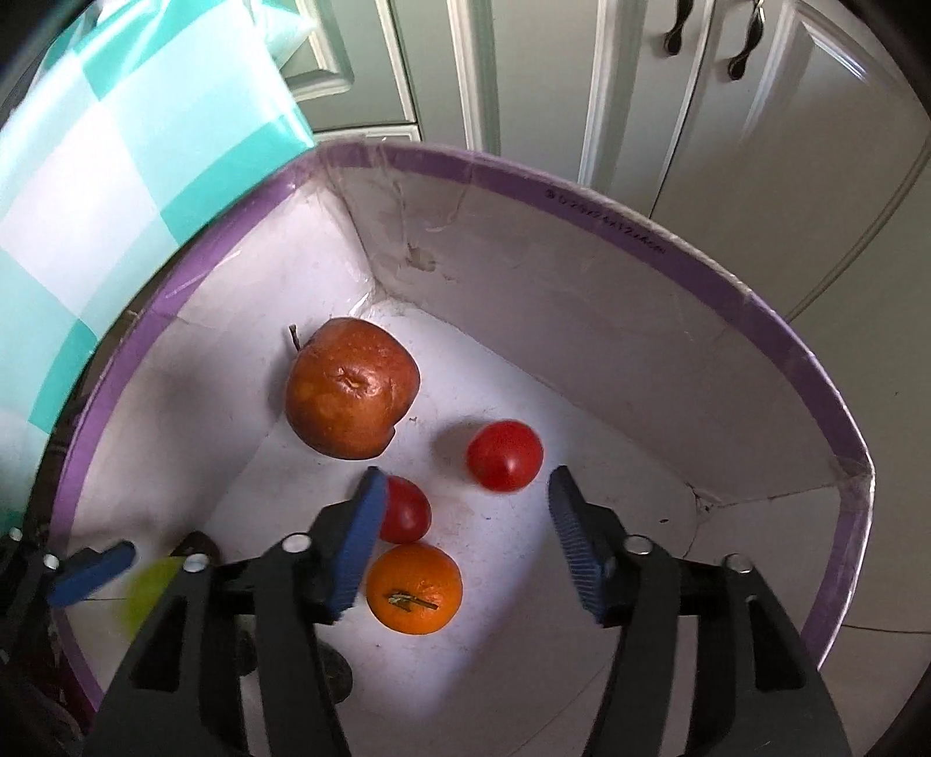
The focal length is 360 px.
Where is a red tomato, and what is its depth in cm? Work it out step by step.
Location: (504, 455)
Endpoints: (477, 484), (532, 429)
Size in pixels = √((532 - 477)² + (484 - 429)²) = 78 px
Physical size ≈ 3.5 cm
Distance = focal length × physical size / size in pixels = 360 × 3.5 / 78 = 16.2 cm
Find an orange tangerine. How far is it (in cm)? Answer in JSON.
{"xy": [413, 589], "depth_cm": 12.9}
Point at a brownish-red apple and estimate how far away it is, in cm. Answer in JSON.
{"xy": [348, 388], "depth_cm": 13.9}
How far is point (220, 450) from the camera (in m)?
0.165
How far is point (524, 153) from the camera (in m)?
0.330
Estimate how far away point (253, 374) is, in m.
0.162
